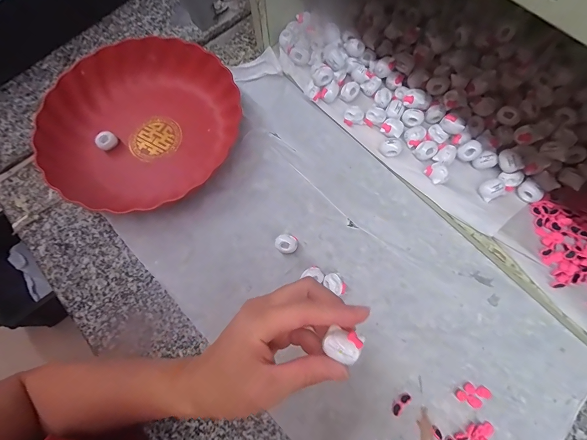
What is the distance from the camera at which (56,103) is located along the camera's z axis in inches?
15.32

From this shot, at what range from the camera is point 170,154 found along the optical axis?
0.409 metres

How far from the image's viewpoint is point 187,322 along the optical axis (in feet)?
1.131

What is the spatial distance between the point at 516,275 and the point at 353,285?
0.178 m

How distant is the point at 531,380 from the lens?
317 millimetres

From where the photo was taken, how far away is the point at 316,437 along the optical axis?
304mm

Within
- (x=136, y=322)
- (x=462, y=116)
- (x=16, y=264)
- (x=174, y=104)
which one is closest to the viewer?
(x=136, y=322)

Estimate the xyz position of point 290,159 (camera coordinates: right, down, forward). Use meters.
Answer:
(-0.004, -0.078, 0.398)

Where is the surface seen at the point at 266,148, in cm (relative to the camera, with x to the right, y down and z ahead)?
(-3.6, -9.3, 40.4)

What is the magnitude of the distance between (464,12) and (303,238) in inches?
14.53

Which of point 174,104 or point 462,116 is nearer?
point 462,116

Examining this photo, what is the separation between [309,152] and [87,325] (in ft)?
1.086

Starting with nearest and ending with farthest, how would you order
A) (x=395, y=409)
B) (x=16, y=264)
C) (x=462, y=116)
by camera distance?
(x=395, y=409), (x=462, y=116), (x=16, y=264)

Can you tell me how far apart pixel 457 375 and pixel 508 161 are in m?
0.236

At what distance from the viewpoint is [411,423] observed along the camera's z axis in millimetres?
303

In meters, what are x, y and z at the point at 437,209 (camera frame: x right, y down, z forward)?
(0.173, -0.012, 0.372)

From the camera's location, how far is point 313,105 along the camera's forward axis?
0.427m

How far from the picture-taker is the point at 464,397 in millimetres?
313

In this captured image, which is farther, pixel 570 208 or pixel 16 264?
pixel 16 264

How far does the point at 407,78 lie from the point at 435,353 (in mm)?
333

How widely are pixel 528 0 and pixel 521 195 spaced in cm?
24.6

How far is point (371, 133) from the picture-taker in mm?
396
